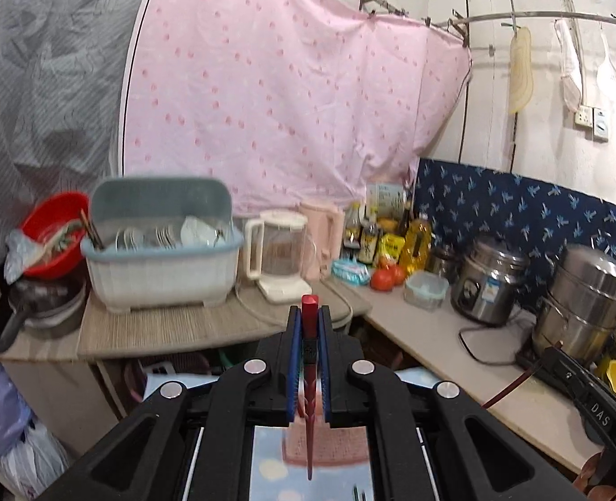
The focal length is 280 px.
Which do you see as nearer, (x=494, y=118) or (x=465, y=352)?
(x=465, y=352)

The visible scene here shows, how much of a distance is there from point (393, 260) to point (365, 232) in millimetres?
170

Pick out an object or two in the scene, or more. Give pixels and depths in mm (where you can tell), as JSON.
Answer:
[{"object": "red basin", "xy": [55, 229]}, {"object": "red chopstick", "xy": [310, 309], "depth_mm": 116}, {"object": "dish rack", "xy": [162, 260], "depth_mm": 544}, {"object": "jug", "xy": [280, 256], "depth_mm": 776}]

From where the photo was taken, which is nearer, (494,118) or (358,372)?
(358,372)

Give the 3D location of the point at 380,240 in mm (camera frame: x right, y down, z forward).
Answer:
(308, -44, 1136)

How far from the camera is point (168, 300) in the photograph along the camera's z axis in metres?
0.608

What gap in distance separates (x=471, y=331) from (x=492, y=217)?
0.517 meters

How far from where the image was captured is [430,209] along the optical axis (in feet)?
4.150

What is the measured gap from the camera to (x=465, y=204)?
42.37 inches

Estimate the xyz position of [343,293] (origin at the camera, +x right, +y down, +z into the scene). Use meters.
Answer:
(0.112, 0.137, 0.864)

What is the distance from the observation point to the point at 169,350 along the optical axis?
51.4cm

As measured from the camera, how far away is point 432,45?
2.972 feet

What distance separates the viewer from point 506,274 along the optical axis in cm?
70.9

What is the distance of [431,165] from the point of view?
1.202 metres

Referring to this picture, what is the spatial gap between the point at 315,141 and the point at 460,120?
0.801 metres

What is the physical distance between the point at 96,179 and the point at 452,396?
911 millimetres

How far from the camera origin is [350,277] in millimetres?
988

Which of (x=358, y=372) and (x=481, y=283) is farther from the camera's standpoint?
(x=481, y=283)
